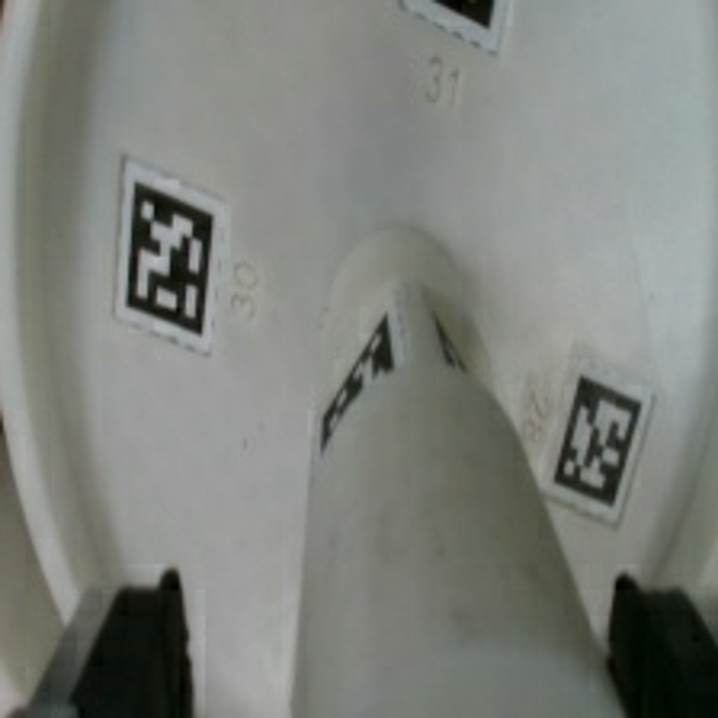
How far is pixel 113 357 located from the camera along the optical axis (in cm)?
14.5

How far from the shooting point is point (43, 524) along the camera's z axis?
0.464ft

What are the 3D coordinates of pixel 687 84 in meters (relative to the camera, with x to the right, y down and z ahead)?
(0.086, -0.040, 0.135)

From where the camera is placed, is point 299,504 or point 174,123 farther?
point 299,504

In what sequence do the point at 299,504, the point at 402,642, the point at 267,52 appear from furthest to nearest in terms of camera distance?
the point at 299,504 > the point at 267,52 > the point at 402,642

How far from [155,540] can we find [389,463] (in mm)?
110

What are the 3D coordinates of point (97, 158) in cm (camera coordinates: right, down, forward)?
(-7.0, -2.9, 13.3)

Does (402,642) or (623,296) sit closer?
(402,642)

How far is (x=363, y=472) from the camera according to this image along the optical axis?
77 millimetres

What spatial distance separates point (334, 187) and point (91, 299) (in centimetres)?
7.0

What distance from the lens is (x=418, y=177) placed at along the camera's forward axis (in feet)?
0.452

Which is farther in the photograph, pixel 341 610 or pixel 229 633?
pixel 229 633

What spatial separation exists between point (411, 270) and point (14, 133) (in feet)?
0.326

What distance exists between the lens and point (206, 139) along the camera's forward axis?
134mm

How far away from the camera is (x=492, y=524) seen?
6.6cm

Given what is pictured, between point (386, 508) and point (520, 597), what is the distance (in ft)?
0.062

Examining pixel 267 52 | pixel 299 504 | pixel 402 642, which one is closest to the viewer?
pixel 402 642

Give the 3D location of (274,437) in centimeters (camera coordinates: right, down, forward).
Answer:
(-2.7, 1.4, 15.2)

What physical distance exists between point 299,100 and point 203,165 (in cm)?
2.7

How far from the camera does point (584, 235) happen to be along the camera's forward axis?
14.3 centimetres

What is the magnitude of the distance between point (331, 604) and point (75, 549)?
0.115m

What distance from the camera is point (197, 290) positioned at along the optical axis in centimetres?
14.2

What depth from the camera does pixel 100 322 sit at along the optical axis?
0.143 metres
